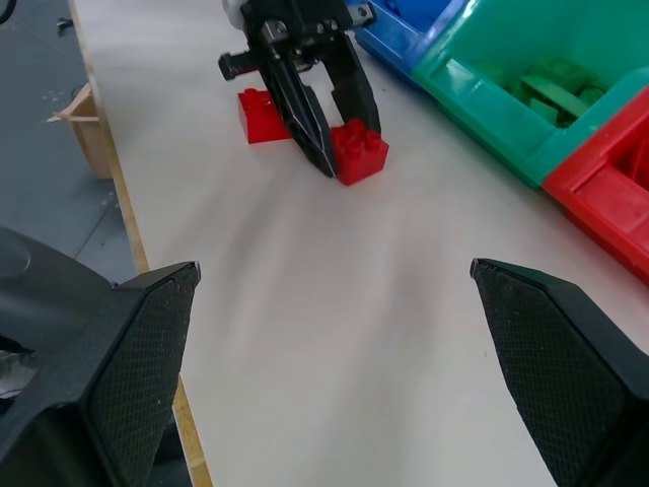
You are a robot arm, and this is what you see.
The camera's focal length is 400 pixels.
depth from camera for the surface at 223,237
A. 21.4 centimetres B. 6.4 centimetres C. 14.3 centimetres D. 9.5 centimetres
A. 21.4 centimetres

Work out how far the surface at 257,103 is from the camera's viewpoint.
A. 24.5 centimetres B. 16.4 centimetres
A. 24.5 centimetres

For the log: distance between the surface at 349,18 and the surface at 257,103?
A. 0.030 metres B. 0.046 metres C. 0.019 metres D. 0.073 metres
D. 0.073 metres

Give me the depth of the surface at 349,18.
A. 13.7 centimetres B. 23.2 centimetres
B. 23.2 centimetres

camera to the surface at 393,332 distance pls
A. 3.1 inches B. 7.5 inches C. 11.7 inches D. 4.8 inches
B. 7.5 inches

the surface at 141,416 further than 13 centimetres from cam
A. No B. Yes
A. No

